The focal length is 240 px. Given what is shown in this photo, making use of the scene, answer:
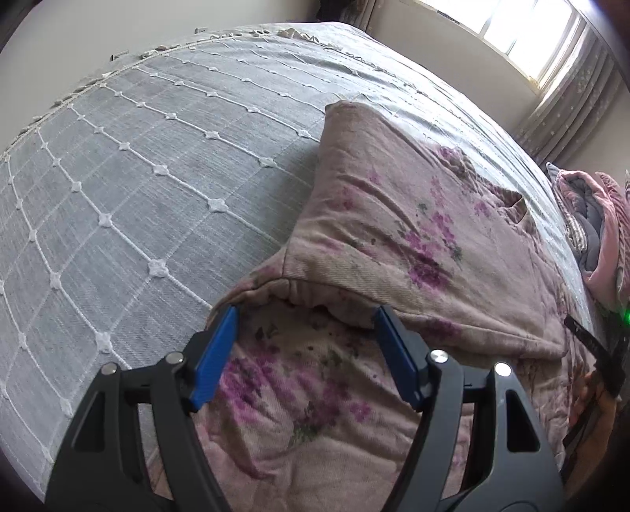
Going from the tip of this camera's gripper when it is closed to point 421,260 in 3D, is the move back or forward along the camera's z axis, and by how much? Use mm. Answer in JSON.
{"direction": "forward", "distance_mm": 23}

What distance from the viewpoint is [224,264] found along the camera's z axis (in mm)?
168

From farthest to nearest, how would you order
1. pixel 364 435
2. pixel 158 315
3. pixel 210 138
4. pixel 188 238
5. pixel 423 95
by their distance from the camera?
1. pixel 423 95
2. pixel 210 138
3. pixel 188 238
4. pixel 158 315
5. pixel 364 435

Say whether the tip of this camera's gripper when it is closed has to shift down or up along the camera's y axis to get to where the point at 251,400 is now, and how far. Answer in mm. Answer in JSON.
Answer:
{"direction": "down", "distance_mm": 39}

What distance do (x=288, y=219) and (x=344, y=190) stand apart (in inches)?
2.39

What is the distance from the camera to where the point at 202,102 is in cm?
25.4

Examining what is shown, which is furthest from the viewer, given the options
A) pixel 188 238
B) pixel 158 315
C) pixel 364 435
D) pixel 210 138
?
pixel 210 138

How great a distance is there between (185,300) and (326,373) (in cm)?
10.3

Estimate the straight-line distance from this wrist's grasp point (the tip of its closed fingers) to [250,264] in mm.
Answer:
64

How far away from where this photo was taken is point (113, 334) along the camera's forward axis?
120mm

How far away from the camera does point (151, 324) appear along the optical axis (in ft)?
0.44

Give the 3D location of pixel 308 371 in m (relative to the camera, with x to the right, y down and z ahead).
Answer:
(0.001, 0.063, 0.115)

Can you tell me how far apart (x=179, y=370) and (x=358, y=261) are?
103mm

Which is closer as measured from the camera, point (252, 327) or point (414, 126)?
point (252, 327)

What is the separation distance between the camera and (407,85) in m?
0.54

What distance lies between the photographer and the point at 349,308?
128mm

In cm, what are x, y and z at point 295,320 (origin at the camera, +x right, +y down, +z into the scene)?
(-0.5, 3.9, 12.8)

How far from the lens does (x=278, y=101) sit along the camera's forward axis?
292 millimetres

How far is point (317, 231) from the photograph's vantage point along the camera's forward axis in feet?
0.47

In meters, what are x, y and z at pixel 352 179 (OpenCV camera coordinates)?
(0.033, -0.049, 0.164)

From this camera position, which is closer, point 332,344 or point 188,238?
point 332,344

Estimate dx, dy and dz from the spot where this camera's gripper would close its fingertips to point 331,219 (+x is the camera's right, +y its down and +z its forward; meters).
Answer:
(0.016, -0.053, 0.018)

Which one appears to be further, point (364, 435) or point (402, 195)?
point (402, 195)

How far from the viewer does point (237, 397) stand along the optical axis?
3.87 inches

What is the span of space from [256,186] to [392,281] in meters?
0.14

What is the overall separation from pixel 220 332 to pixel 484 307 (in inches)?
8.35

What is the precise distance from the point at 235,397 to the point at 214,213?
13.9 cm
